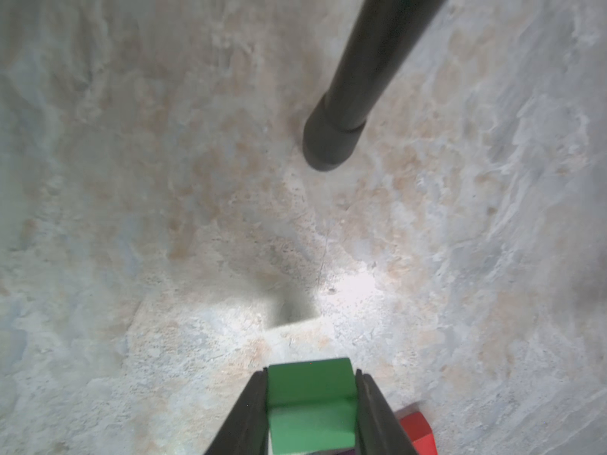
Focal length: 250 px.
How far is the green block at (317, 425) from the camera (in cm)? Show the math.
Physical span: about 2.7 cm
Opposite edges: (270, 432), (355, 421)
Apparent span = sqrt((355 - 270)^2 + (432 - 421)^2) = 86 px
Depth = focal length * physical span / apparent span = 250 * 2.7 / 86 = 7.8 cm
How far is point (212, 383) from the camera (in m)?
0.121
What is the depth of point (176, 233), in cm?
9.5
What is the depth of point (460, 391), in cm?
16.2
